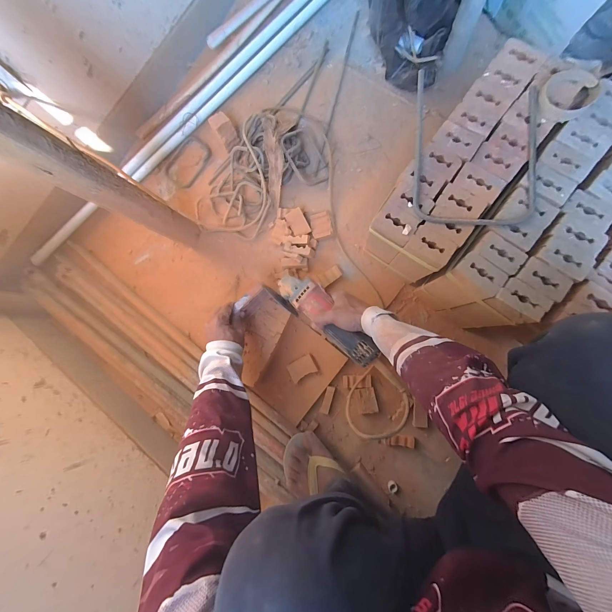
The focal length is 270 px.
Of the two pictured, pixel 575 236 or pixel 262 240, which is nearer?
pixel 575 236

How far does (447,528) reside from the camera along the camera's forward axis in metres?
0.379

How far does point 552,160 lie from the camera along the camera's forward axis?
15.24 inches

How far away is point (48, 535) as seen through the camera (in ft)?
1.213

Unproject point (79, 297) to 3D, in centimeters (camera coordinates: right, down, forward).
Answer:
(-56.3, -2.2, 68.1)

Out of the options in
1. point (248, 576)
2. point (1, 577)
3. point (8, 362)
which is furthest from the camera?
point (8, 362)

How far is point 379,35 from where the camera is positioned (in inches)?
23.40

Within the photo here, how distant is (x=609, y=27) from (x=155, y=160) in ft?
3.607

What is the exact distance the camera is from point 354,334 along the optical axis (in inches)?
19.42

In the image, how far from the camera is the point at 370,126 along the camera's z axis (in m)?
0.659

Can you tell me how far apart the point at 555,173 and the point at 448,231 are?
6.36 inches

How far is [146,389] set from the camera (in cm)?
65.0

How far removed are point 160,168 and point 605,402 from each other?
0.958m

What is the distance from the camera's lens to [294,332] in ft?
2.136

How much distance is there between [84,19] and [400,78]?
661mm

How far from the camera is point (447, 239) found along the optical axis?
408 mm

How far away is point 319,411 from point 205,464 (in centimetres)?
31.9

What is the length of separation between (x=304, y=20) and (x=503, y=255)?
778 mm

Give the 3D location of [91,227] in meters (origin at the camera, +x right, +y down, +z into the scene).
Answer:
(-0.576, -0.212, 0.739)

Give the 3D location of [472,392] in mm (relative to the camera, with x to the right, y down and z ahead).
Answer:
(187, 97, 308)

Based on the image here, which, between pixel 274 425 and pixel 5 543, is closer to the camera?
pixel 5 543

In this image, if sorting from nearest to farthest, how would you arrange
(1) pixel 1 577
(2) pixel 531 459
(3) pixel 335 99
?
1. (2) pixel 531 459
2. (1) pixel 1 577
3. (3) pixel 335 99

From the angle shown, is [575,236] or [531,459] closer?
[531,459]
